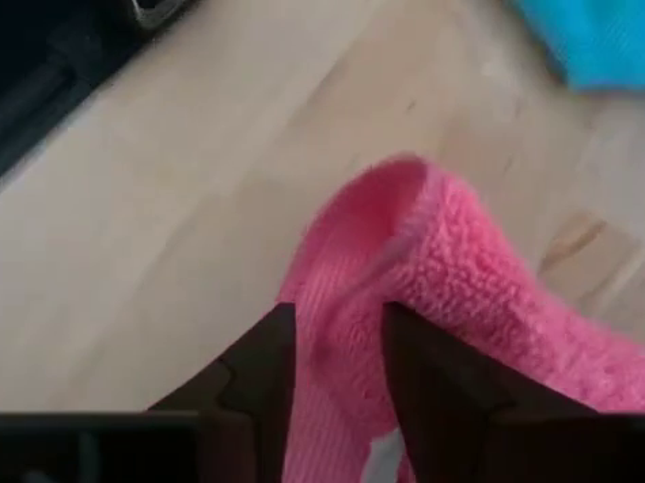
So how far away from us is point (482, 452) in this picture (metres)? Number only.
0.062

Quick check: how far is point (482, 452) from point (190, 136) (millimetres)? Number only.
115

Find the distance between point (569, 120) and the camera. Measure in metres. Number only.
0.163

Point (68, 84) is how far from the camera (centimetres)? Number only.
13.6

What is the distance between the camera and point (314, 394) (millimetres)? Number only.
111

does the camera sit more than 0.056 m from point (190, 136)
yes

